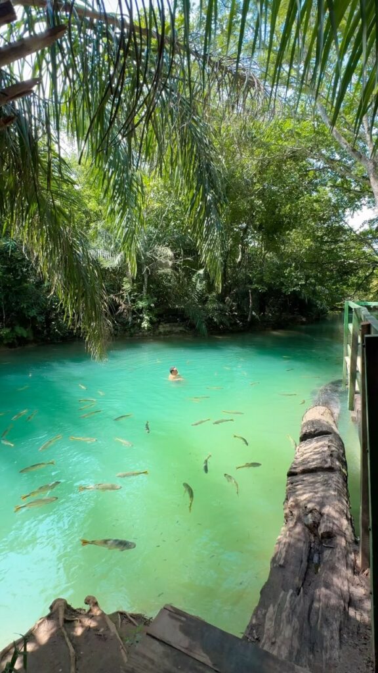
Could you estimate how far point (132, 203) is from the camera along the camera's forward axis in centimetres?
532

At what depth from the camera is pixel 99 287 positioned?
554cm

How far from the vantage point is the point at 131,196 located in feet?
17.3

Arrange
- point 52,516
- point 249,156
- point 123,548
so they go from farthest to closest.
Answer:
point 249,156, point 52,516, point 123,548

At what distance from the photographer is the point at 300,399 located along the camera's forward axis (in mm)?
8320

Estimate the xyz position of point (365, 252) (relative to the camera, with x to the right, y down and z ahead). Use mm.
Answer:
(6279, -2982, 14148)

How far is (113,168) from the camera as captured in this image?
4840 mm

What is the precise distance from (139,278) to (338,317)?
1855cm

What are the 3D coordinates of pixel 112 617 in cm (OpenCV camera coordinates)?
(-49, 180, 255)

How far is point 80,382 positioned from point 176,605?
23.8 feet

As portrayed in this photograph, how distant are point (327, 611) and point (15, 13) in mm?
2972

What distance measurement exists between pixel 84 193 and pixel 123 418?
9446mm

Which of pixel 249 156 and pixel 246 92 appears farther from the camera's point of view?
pixel 249 156

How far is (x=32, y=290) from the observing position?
12891mm

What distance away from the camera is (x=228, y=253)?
57.4ft

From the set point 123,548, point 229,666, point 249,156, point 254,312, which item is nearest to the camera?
point 229,666

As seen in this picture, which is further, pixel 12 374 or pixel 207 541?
pixel 12 374

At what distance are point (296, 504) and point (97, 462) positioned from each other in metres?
3.15

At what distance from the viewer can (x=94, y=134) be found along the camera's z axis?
13.1 ft

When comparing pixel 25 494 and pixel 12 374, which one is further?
pixel 12 374

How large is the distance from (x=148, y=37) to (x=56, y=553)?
4084 millimetres

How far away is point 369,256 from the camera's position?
13992mm

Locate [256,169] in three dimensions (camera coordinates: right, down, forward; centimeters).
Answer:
(233, -577, 1377)
